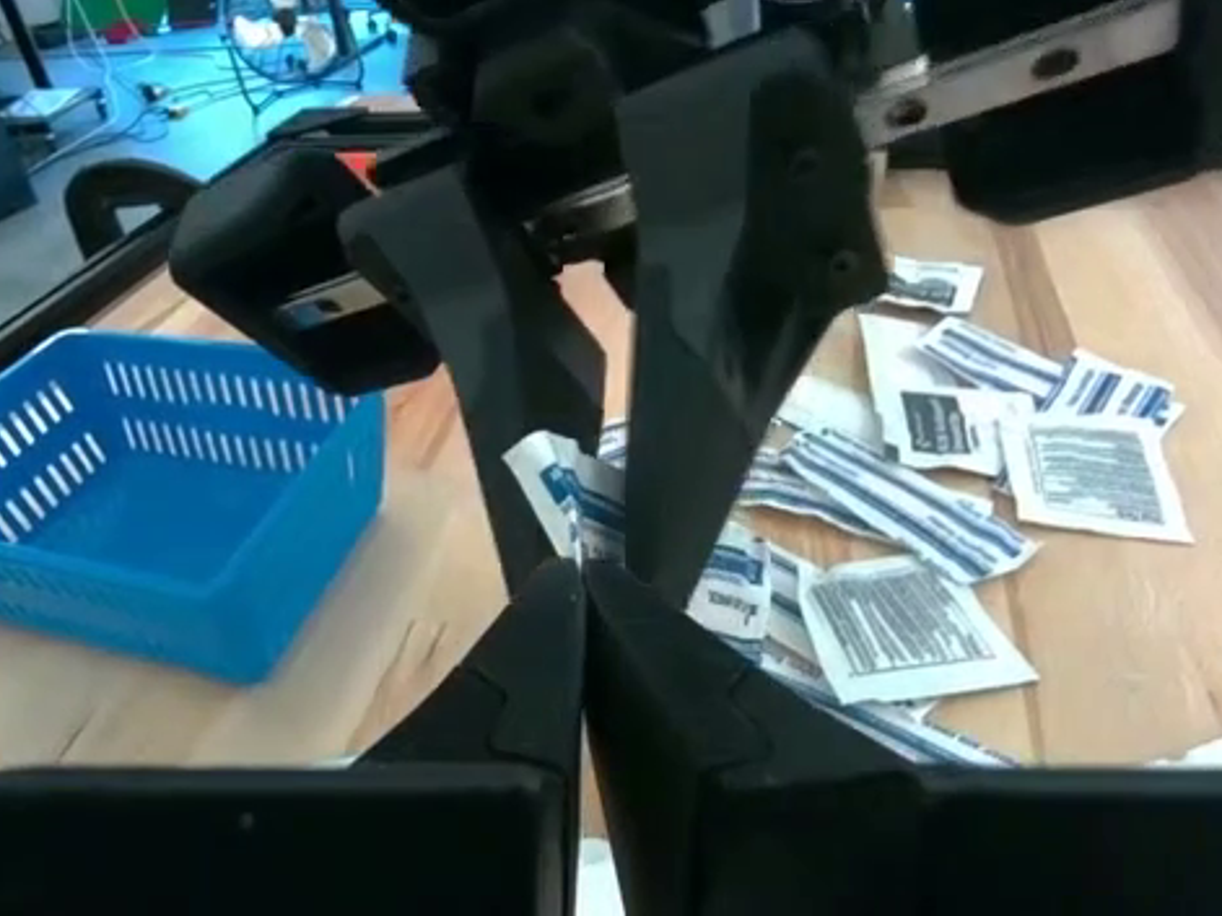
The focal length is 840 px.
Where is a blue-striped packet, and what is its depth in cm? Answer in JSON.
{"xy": [911, 509], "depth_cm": 28.0}
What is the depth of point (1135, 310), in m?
0.36
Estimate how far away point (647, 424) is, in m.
0.12
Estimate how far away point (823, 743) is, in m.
0.06
